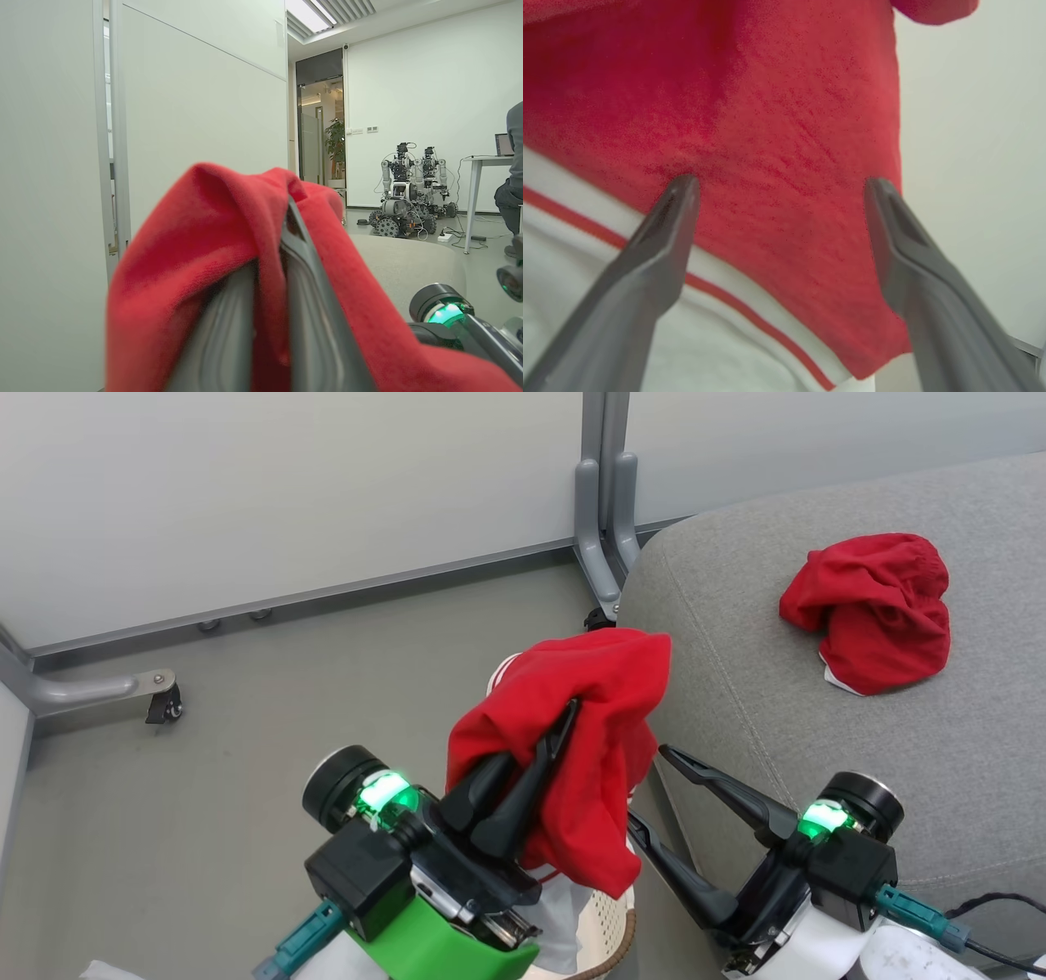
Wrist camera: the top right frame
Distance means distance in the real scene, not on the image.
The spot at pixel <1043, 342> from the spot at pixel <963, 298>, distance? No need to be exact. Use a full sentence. From the spot at pixel <1043, 342> to the spot at pixel <963, 298> it is 940 mm.
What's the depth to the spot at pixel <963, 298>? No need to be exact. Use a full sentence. In this image, the depth of the spot at pixel <963, 298> is roughly 78 mm.
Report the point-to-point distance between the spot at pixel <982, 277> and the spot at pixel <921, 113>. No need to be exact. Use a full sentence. The 3D distance between the spot at pixel <982, 277> and the spot at pixel <921, 113> comes to 349 mm.
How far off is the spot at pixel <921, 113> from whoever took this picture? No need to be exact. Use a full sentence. Looking through the camera, the spot at pixel <921, 113> is about 833 mm away.
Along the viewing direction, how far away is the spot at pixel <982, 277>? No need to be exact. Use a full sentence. The spot at pixel <982, 277> lies at roughly 869 mm from the camera.
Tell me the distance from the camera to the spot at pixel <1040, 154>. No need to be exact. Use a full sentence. Looking through the camera, the spot at pixel <1040, 154> is about 753 mm away.
